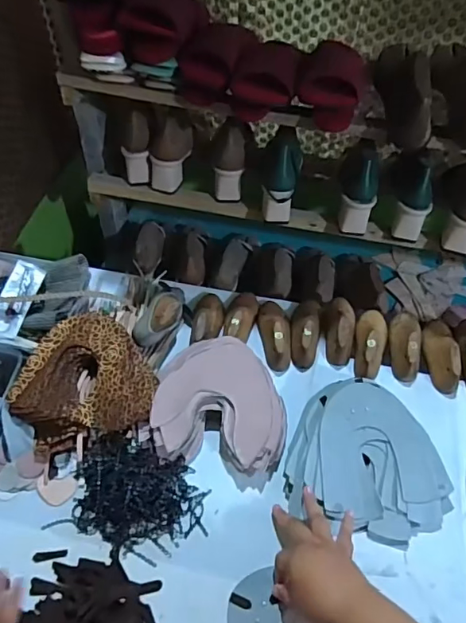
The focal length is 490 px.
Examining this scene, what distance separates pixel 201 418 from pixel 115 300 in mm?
269

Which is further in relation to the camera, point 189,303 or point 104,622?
point 189,303

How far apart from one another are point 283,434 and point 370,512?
15.1cm

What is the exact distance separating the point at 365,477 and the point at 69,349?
448 mm

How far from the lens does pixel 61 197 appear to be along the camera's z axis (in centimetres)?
127.9

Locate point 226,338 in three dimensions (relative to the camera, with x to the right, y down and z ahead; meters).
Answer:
(-0.011, 0.043, 0.761)

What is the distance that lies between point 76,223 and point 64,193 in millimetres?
100

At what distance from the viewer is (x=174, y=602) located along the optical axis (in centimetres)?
57.4

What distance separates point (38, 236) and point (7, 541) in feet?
2.503

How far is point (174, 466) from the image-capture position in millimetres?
673

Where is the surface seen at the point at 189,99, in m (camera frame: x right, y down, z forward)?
(-0.066, -0.320, 0.739)

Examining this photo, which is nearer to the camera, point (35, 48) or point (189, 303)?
point (189, 303)

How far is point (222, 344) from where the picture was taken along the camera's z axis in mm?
749

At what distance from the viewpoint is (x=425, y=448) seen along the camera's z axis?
0.680 m

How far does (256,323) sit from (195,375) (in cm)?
18.8

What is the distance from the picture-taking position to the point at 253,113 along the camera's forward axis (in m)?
0.706

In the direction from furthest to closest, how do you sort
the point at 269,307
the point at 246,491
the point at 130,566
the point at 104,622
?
the point at 269,307 → the point at 246,491 → the point at 130,566 → the point at 104,622

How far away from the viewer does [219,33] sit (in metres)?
0.722

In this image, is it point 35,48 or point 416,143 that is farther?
point 35,48

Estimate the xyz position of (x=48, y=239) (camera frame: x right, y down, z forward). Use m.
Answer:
(-0.460, -0.180, 1.220)

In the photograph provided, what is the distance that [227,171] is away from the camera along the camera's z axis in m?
0.855

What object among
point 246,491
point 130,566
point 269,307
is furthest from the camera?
point 269,307

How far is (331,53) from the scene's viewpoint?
74.0cm
